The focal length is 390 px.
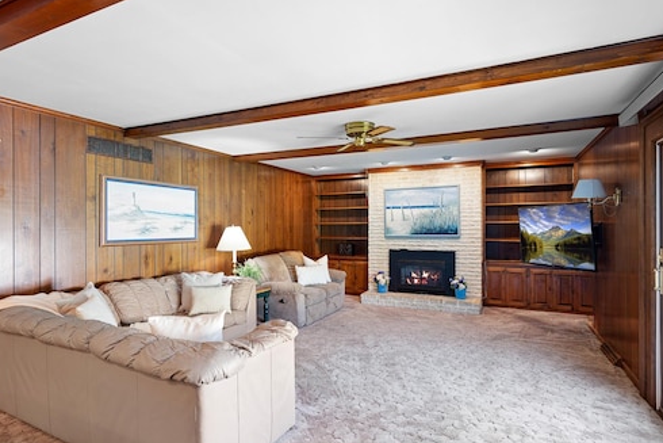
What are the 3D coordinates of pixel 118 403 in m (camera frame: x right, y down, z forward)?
(-1.17, 0.99, 2.07)

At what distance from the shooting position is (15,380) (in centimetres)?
265

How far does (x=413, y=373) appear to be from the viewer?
3.66 meters

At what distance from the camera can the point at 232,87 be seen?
9.61 feet

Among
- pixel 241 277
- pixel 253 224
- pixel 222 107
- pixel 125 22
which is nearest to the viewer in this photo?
pixel 125 22

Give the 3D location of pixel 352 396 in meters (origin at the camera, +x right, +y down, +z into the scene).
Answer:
(0.16, 1.41, 3.14)

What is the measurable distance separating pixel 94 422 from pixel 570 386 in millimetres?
3628

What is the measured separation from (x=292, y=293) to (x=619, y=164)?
3885 millimetres

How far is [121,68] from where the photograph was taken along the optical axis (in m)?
2.53

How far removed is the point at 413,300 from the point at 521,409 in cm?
356

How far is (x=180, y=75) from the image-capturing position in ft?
8.77

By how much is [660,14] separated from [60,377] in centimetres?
390

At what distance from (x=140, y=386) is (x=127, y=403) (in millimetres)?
156

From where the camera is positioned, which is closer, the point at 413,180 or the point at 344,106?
the point at 344,106

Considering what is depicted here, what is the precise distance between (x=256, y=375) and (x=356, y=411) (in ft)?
3.42

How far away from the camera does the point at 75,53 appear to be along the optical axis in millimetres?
2294

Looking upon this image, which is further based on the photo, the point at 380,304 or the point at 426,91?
the point at 380,304

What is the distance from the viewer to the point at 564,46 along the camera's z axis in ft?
7.72

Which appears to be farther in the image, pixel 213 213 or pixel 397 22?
pixel 213 213

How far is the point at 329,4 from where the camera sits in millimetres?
1837

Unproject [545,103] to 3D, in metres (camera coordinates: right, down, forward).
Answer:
(1.83, -1.01, 3.44)

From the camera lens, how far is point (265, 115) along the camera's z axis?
3442mm

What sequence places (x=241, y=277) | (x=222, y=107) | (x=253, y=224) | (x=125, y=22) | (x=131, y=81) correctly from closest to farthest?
(x=125, y=22)
(x=131, y=81)
(x=222, y=107)
(x=241, y=277)
(x=253, y=224)
